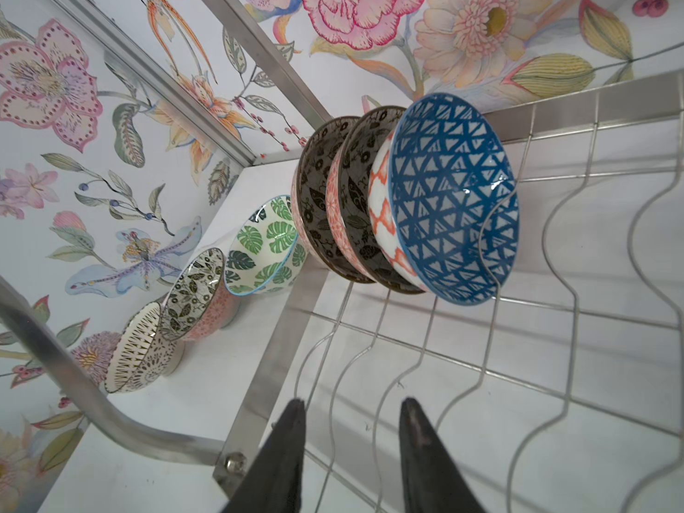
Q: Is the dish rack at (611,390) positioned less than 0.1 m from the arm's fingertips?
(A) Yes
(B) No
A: B
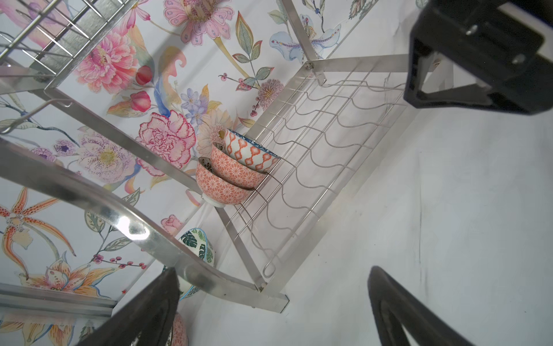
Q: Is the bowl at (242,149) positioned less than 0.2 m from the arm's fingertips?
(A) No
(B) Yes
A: A
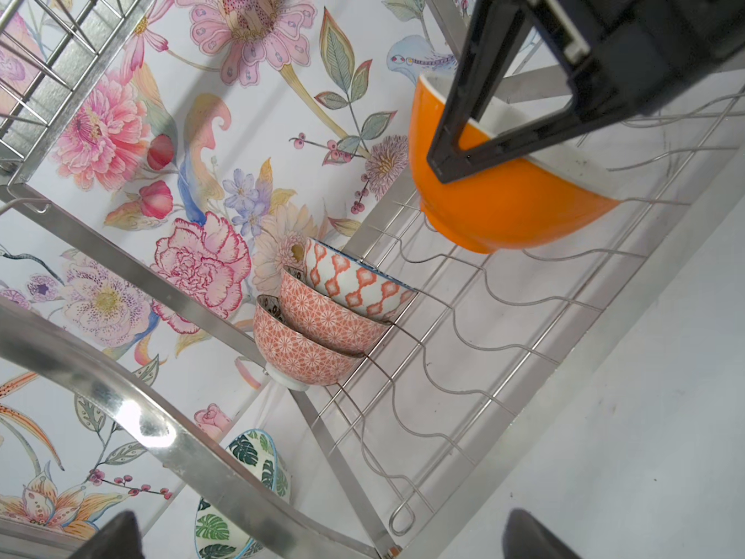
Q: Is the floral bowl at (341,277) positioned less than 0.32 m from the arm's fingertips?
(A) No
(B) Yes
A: B
